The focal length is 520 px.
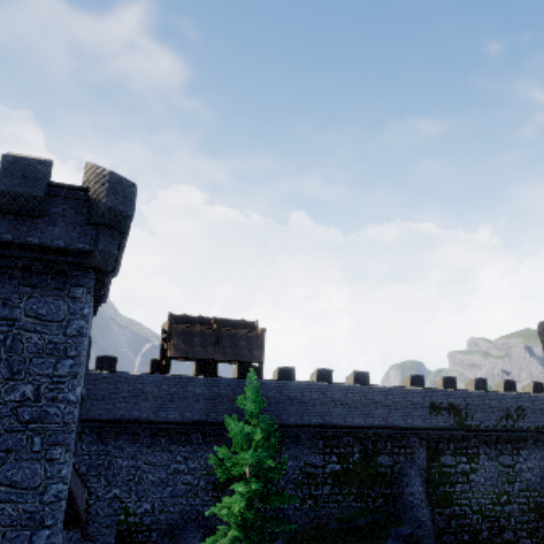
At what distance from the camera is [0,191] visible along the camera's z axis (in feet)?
51.7

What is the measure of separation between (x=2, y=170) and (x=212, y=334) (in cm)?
1952

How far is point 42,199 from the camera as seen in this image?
16153 millimetres

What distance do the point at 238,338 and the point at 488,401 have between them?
18846mm

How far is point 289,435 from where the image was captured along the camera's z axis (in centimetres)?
3288

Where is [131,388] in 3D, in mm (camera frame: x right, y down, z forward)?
(-8082, 6661, 29836)

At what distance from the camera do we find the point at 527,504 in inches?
1483

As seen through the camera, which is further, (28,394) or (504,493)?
(504,493)

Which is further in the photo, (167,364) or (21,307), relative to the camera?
(167,364)

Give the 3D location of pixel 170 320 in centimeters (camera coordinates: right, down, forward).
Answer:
(-631, 299, 3203)

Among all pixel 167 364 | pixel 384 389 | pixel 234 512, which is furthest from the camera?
pixel 384 389

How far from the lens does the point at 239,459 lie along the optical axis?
2374 cm

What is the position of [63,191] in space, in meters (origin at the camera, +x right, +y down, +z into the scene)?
(-6.82, -2.64, 16.82)

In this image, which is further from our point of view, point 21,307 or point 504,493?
point 504,493

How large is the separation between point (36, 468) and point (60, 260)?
20.8ft

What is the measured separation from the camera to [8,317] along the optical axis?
1613 centimetres

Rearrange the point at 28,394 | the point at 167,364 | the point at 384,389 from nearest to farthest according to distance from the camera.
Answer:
the point at 28,394 → the point at 167,364 → the point at 384,389

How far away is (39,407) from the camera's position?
15998 mm

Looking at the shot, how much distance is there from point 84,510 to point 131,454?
414 inches

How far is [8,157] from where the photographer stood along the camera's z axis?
52.4 ft

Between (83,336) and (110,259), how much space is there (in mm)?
2668

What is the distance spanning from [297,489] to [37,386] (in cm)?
2113

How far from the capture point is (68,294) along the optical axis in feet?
55.1
